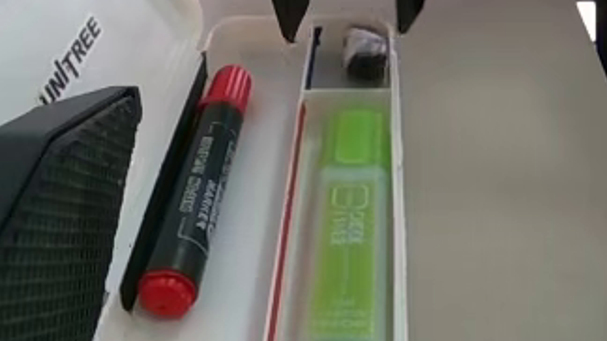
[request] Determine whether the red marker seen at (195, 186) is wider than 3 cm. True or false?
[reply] false
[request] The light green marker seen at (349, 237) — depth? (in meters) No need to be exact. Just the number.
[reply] 0.25
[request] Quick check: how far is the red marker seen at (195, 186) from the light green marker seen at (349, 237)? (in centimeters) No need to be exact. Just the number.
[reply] 6
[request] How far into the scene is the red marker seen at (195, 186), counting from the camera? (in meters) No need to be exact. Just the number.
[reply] 0.26
